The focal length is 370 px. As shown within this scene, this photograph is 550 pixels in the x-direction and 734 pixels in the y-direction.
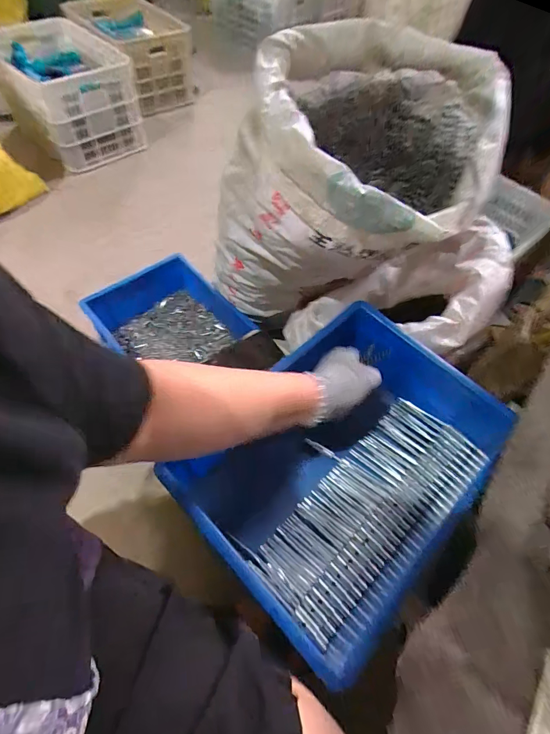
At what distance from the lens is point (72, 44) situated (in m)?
1.337

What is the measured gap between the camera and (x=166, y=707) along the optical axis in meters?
0.275

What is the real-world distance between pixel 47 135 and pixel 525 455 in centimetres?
170.8

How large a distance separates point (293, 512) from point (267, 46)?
0.710 meters

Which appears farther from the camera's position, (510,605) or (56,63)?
(56,63)

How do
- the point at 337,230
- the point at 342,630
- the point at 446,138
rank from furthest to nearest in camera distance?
the point at 446,138
the point at 337,230
the point at 342,630

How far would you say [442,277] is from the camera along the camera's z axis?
882mm

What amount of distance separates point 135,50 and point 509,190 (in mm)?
1344

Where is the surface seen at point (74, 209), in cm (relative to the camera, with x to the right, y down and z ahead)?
(-72.8, -57.4, 133.0)

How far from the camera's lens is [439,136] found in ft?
2.082

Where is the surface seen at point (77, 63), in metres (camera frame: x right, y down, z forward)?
(-0.722, -1.112, 1.339)

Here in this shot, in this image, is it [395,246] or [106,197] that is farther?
[106,197]

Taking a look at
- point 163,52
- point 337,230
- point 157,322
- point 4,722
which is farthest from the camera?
point 163,52

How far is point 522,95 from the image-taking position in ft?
2.338

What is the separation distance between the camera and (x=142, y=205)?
4.458 ft

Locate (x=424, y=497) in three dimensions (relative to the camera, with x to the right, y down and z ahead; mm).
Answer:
(215, 188, 528)

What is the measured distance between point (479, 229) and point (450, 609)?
2.264 feet

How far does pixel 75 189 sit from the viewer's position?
4.231ft

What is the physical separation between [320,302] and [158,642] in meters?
0.559

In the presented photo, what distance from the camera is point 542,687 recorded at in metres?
0.209

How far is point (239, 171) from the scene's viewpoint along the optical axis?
638 millimetres

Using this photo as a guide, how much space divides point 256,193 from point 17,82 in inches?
48.53
